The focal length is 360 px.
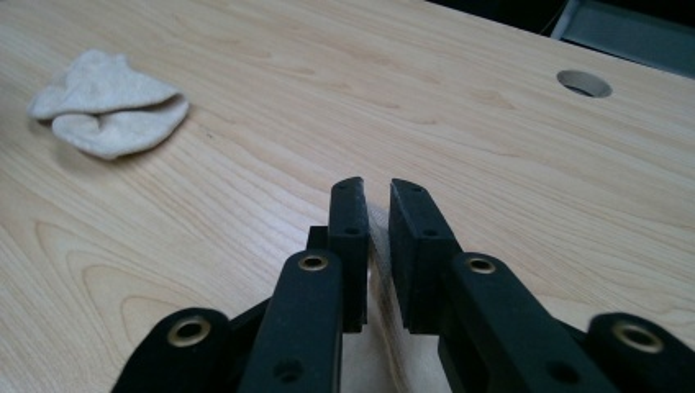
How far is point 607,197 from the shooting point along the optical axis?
23.4cm

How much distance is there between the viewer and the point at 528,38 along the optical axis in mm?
393

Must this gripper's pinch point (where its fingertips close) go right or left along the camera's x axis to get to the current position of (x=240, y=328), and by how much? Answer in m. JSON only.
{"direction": "left", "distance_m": 0.027}

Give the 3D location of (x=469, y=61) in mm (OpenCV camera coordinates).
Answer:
(120, -132, 346)

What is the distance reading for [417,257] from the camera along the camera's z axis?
0.073 meters

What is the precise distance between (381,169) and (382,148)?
2.2 centimetres

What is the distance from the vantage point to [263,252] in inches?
7.37

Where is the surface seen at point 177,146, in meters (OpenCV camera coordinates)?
(-0.113, -0.033, 0.237)

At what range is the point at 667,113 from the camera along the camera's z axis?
12.17 inches

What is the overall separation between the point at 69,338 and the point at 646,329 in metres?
0.196

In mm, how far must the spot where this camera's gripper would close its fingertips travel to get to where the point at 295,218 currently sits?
99

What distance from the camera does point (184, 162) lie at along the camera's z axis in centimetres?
22.7

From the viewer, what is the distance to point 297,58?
12.87 inches

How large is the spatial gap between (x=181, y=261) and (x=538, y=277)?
187 millimetres

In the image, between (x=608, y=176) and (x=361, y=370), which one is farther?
(x=608, y=176)

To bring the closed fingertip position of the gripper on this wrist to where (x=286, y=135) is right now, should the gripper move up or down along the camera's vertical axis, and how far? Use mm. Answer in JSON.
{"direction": "up", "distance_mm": 50}

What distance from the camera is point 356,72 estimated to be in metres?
0.317

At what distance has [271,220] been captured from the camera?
0.202m

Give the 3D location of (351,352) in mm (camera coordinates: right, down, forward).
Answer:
(2, 66, 150)

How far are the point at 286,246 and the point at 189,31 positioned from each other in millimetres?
271

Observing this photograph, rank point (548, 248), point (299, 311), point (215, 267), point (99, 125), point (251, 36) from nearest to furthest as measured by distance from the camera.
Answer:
1. point (299, 311)
2. point (215, 267)
3. point (548, 248)
4. point (99, 125)
5. point (251, 36)

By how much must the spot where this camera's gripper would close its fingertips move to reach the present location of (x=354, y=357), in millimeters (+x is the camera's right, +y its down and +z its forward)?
(-5, 61, 36)

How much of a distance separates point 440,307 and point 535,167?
0.210 metres

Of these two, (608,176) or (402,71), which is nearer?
(608,176)

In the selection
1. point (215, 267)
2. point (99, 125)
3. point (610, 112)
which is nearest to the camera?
point (215, 267)

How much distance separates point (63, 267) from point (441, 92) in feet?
0.937
